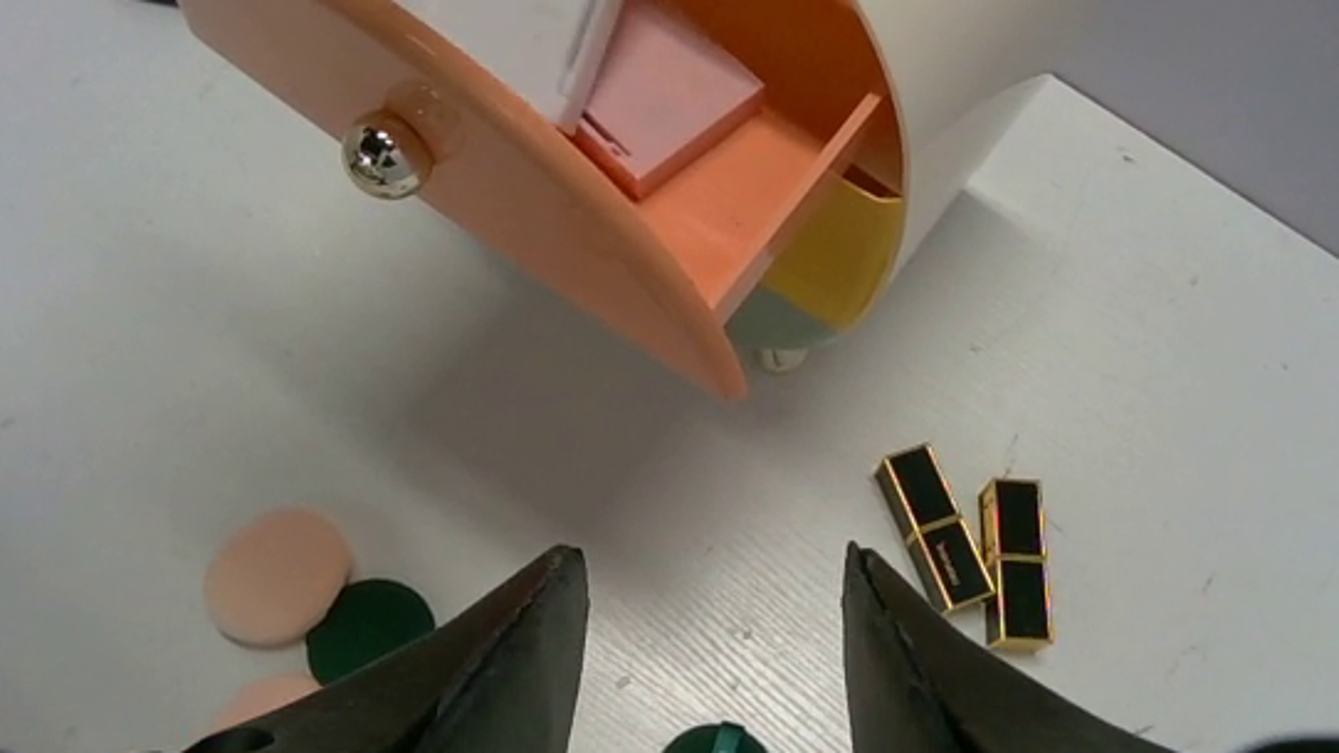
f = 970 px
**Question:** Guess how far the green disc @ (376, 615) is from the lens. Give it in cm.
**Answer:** Approximately 40.3 centimetres.

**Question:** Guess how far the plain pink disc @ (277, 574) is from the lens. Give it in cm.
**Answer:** Approximately 40.3 centimetres.

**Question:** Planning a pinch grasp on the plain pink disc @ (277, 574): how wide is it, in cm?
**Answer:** Approximately 6.0 centimetres.

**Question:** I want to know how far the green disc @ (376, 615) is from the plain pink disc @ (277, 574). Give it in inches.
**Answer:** Approximately 1.8 inches.

